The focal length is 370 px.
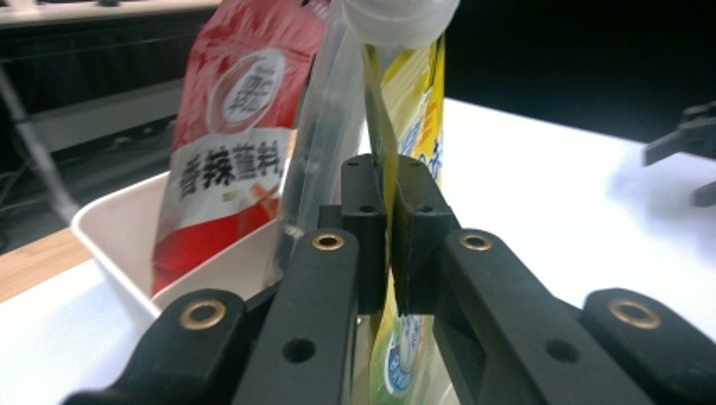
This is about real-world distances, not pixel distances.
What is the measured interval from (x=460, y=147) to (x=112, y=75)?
1572mm

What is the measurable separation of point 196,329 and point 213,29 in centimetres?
14.9

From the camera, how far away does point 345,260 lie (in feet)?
0.231

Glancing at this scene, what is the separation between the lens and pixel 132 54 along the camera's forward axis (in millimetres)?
1542

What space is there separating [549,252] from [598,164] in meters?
0.233

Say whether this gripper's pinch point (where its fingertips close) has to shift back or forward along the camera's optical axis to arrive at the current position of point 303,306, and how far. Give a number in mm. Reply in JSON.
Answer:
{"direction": "back", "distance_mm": 49}

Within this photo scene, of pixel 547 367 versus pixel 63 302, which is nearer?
pixel 547 367

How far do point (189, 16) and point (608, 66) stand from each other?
3.462ft

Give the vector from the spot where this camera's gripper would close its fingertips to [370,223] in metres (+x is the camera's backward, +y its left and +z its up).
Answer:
(0.023, 0.002, -0.009)

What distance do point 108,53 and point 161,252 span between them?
1.666 m

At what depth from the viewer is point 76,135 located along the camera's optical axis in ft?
4.554

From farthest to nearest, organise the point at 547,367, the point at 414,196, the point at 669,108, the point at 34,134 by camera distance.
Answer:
the point at 34,134 > the point at 669,108 > the point at 414,196 > the point at 547,367

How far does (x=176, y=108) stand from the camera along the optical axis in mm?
1693

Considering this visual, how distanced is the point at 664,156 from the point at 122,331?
53.0 centimetres

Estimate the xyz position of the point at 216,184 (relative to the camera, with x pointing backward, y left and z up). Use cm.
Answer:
(-23.3, 9.0, 1.2)

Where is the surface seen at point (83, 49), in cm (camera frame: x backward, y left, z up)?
(-137.6, 104.0, 58.0)

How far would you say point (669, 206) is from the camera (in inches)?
16.33

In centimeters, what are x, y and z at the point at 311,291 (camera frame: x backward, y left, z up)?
(-6.2, 0.8, -1.5)

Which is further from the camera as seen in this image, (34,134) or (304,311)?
(34,134)

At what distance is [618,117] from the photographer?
63.1 centimetres

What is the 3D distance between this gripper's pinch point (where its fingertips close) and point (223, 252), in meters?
0.155

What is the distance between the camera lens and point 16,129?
48.96 inches

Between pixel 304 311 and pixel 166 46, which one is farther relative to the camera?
pixel 166 46

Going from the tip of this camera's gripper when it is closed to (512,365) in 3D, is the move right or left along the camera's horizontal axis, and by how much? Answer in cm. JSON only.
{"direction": "right", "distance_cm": 1.7}

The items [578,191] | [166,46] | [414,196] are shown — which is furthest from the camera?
[166,46]

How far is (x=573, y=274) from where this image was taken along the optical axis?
0.321 meters

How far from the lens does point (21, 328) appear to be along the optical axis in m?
0.257
